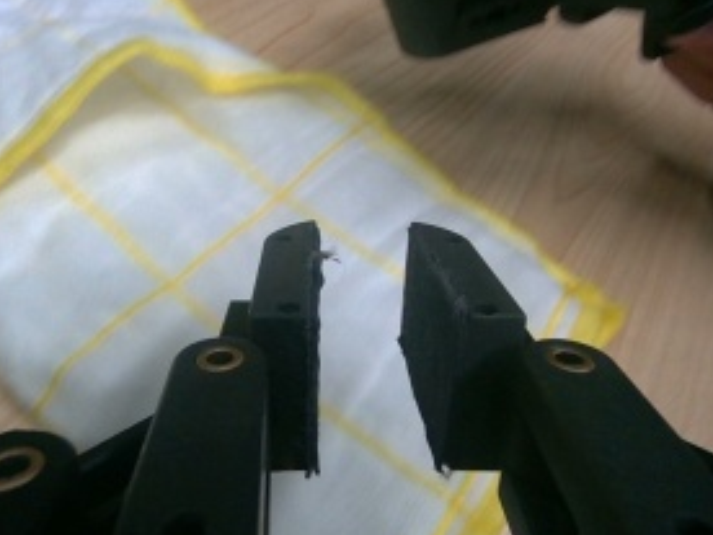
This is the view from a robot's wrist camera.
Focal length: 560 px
Can you see whether the spot at pixel x=543, y=474 or the spot at pixel x=515, y=179 is farther from the camera?
the spot at pixel x=515, y=179
The spot at pixel x=587, y=102 and the spot at pixel x=515, y=179: distance?
2.9 inches
Would the spot at pixel x=373, y=14 be more than 23 inches from the camera in this shot?
nope
Where along the depth axis is the spot at pixel x=414, y=166, counting from the camera?
7.9 inches
How distant is the spot at pixel x=282, y=531 from the spot at pixel x=164, y=58?
5.1 inches
Depth to the spot at pixel x=587, y=102, please.
10.1 inches
